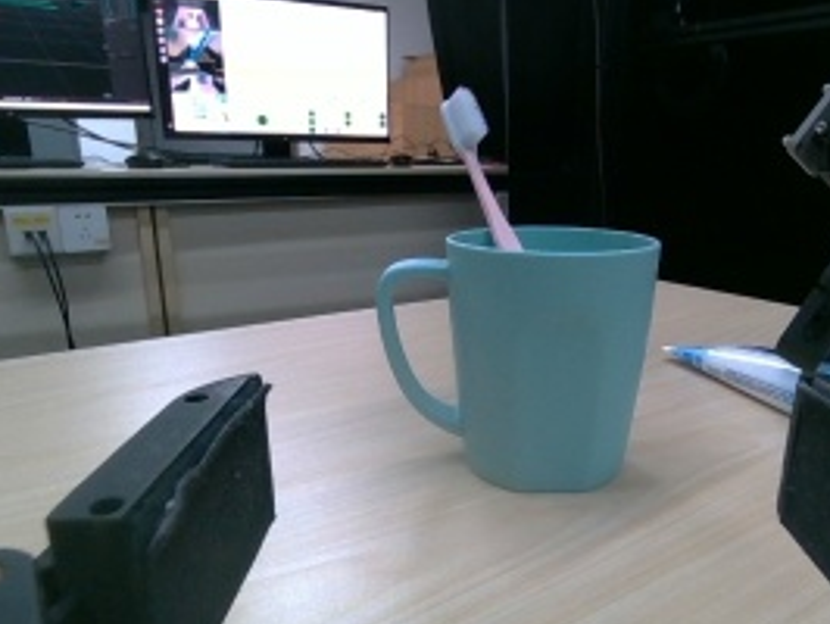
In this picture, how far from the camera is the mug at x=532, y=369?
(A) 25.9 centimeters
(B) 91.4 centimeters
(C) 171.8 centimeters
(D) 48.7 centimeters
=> A
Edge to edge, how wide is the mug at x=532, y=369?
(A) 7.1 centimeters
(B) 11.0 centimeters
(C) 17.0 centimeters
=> B
